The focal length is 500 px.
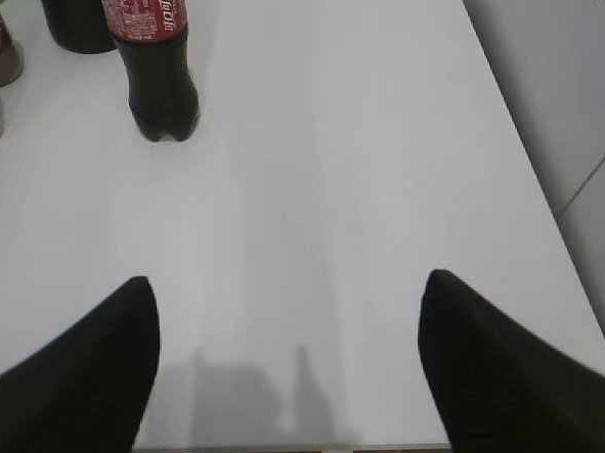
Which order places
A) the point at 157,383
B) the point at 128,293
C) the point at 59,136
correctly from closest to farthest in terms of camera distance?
the point at 128,293 → the point at 157,383 → the point at 59,136

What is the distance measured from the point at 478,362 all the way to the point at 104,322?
0.226 ft

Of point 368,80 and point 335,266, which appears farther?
point 368,80

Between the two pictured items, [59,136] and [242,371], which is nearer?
[242,371]

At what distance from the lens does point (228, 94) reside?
48.8cm

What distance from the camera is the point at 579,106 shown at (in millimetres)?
442

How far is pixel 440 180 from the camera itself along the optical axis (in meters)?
0.45

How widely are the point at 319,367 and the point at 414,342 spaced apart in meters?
0.07

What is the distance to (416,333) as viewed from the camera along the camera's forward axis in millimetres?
370

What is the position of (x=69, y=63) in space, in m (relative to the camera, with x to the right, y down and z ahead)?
(-0.232, -0.162, 0.496)

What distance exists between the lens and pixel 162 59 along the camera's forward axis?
0.37 meters

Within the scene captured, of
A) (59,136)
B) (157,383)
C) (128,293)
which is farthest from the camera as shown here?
(59,136)

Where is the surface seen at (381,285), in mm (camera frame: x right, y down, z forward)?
(61, 46, 389)

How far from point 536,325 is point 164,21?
0.35m

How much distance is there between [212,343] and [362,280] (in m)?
0.12

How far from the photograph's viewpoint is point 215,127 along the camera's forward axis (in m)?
0.46

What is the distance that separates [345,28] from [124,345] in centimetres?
52.5

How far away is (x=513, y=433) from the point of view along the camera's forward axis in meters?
0.08

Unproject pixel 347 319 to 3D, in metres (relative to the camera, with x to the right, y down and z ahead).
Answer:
(0.033, 0.068, 0.372)

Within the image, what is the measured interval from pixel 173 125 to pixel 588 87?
1.166 ft

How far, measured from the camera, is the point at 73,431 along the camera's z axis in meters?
0.08

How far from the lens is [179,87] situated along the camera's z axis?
15.93 inches

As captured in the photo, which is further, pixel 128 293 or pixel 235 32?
pixel 235 32
